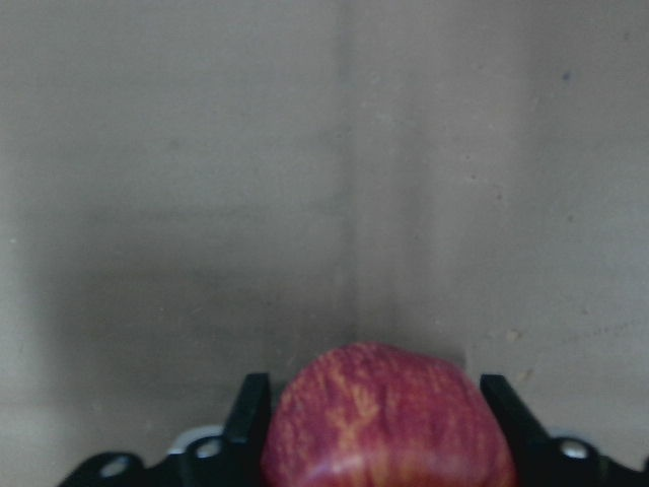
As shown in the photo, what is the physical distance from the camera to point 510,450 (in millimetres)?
119

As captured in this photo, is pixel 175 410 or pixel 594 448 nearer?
pixel 594 448

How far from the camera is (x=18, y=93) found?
0.131 m

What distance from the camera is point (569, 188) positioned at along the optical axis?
0.429 feet

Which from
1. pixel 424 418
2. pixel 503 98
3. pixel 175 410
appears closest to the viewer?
pixel 424 418

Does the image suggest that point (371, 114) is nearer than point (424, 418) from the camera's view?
No

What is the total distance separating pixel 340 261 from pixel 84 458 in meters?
0.106

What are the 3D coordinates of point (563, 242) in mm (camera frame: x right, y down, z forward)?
(67, 0, 134)

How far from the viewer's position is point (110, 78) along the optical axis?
129mm

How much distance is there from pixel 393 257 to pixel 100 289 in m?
0.088

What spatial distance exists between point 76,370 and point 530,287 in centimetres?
14.1

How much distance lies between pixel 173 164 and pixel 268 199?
28 mm

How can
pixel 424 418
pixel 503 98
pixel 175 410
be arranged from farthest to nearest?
pixel 175 410
pixel 503 98
pixel 424 418

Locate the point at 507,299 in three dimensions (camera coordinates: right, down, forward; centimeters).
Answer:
(5.2, 1.7, 13.7)

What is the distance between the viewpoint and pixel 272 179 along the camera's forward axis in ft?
0.436

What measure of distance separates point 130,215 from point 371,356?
0.080 m

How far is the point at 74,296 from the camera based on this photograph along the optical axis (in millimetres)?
142

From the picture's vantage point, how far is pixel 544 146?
12.9cm

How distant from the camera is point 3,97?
0.131 metres

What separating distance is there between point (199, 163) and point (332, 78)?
0.044 meters

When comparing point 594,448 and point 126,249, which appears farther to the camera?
point 126,249

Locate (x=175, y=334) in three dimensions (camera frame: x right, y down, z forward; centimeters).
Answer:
(-4.7, 2.8, 14.3)

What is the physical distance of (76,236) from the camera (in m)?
0.138
